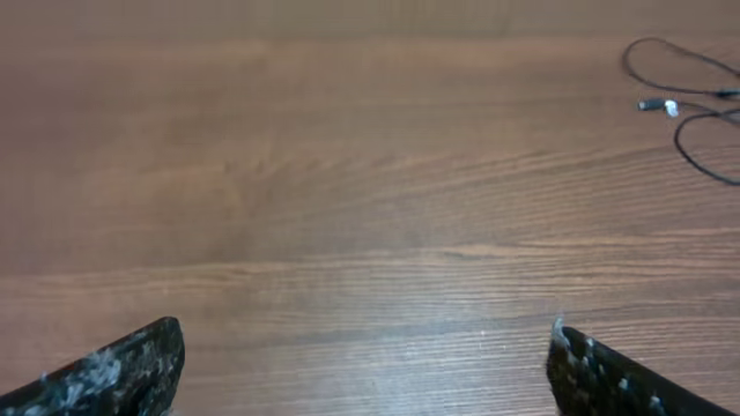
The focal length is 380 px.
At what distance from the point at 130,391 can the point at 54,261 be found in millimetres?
351

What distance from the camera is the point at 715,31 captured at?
2.022 ft

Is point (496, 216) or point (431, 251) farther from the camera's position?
point (496, 216)

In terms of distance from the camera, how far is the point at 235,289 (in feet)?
1.072

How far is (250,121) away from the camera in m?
0.450

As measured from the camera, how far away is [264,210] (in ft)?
1.234

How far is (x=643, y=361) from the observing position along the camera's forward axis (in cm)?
30.3

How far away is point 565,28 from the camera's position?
597 millimetres

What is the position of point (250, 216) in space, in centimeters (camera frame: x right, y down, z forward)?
(-12.0, 0.8, 37.1)

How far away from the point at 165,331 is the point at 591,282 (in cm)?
36.0

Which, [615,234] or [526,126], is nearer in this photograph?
[615,234]

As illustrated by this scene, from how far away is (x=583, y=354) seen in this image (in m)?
0.081

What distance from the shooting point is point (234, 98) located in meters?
0.474

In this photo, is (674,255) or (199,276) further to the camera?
(674,255)

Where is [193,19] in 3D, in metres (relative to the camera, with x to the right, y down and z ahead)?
(-0.251, -0.268, 0.525)

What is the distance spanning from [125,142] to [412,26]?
0.422 metres

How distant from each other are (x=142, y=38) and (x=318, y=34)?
253 millimetres
